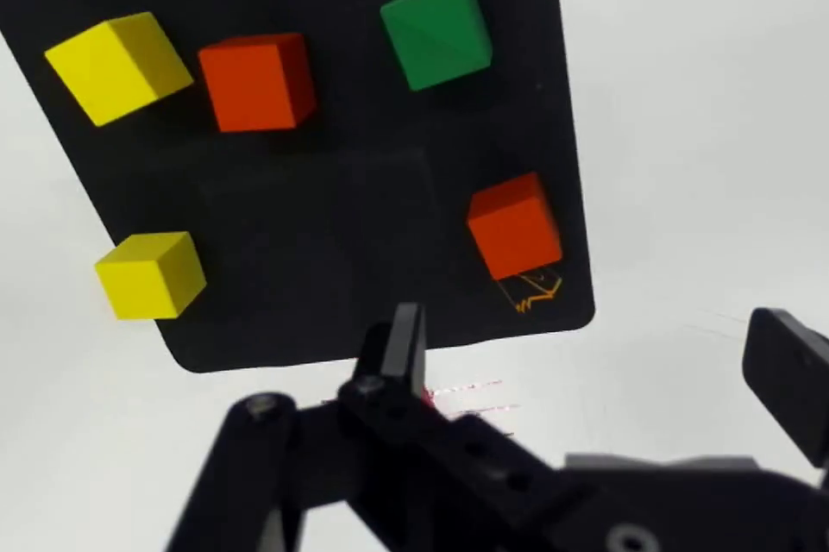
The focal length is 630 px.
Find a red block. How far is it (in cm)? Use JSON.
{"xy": [255, 65], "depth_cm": 36.4}
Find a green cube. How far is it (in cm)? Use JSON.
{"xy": [436, 28], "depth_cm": 34.5}
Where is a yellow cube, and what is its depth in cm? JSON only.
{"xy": [117, 65], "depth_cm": 36.9}
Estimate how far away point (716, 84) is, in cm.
40.7
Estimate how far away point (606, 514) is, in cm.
7.8
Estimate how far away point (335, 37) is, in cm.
40.5
